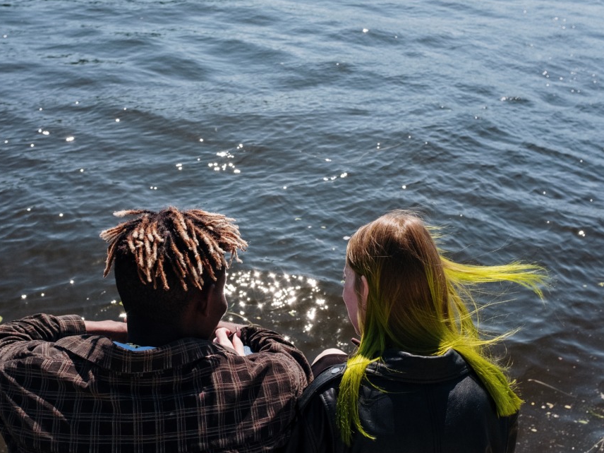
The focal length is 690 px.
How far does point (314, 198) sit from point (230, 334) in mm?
4898

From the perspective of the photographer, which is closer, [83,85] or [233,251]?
[233,251]

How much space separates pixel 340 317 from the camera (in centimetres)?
577

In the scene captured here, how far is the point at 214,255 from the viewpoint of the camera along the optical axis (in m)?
2.51

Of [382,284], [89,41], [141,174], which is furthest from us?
[89,41]

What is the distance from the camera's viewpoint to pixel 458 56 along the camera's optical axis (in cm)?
1356

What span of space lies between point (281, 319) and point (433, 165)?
3.89 meters

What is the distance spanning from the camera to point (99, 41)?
505 inches

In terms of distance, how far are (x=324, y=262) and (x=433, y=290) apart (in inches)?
158

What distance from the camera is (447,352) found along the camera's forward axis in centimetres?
241

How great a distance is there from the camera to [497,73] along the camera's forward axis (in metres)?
12.7

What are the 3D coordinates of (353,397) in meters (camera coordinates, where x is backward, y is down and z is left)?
(-2.36, 0.58, -0.18)

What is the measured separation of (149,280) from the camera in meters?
2.35

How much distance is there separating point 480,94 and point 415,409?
9.88 m

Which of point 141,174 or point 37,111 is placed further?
point 37,111

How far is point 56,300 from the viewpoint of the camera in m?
5.68

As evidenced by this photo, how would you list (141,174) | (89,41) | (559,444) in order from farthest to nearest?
(89,41) → (141,174) → (559,444)

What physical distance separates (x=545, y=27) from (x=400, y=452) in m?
16.1

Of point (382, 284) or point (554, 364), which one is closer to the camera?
point (382, 284)

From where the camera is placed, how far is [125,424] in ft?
7.27

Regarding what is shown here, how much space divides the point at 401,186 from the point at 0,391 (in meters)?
6.37

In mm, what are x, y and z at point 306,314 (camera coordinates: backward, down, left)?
(-5793, 739, -38)

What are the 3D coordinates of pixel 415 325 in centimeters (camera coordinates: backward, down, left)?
(-251, 36, -41)
